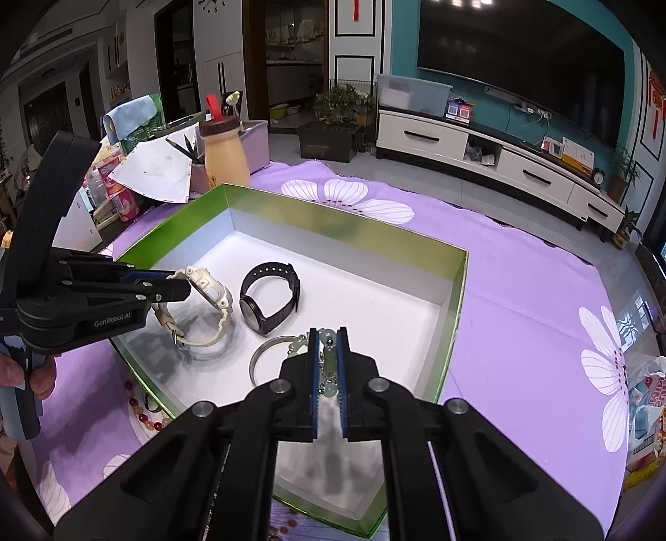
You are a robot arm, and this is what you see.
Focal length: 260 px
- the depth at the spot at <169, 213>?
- The depth is 14.5 inches.
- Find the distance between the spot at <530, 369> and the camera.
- 7.0 inches from the camera.
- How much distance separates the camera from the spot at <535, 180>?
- Maybe 46.8 inches.
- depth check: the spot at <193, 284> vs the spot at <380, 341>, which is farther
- The spot at <380, 341> is more distant.
